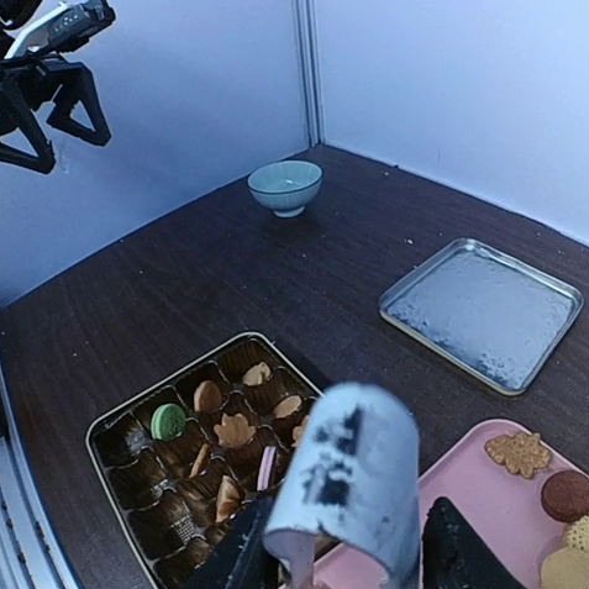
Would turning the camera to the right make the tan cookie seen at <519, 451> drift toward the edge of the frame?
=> no
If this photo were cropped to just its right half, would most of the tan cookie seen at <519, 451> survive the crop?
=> yes
